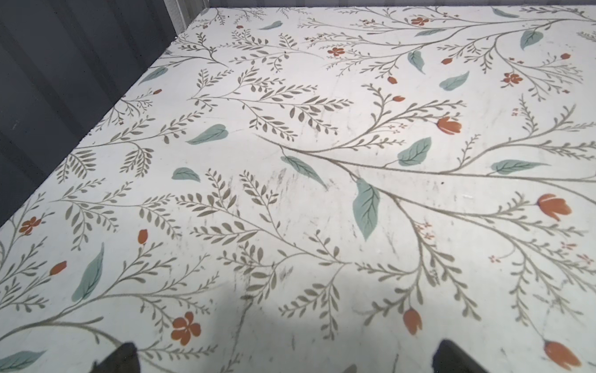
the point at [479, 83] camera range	23.5 centimeters
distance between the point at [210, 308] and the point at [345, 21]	29.3 centimeters
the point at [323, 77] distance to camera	26.0 centimeters
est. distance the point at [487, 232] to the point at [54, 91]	35.8 centimeters
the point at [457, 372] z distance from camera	8.4 centimeters
